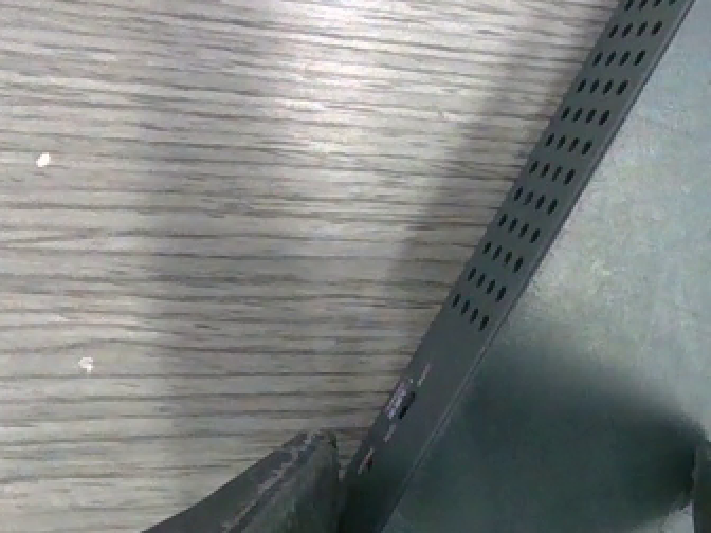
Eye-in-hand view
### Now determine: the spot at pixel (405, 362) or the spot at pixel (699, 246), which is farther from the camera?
The spot at pixel (405, 362).

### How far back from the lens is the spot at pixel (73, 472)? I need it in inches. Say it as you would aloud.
Six inches.

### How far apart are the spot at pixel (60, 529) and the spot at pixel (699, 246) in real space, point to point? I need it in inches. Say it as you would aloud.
Four inches.

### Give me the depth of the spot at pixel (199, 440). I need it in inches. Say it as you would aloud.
Six inches.

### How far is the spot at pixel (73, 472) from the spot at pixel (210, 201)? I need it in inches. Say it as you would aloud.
Two inches.

